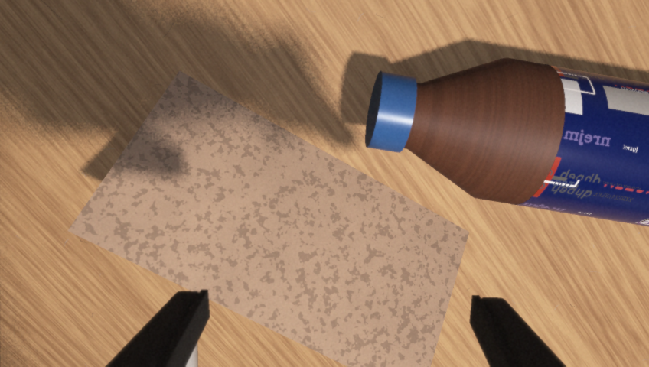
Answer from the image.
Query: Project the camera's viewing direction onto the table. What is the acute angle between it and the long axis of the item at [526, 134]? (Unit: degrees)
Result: 78
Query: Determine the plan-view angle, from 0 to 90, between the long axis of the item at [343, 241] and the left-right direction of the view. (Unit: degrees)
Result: 30
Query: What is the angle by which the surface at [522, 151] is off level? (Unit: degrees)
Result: 5
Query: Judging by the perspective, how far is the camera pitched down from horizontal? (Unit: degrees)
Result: 74
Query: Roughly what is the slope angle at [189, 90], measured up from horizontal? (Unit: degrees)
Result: 39
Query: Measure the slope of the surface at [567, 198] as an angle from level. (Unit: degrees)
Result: 40
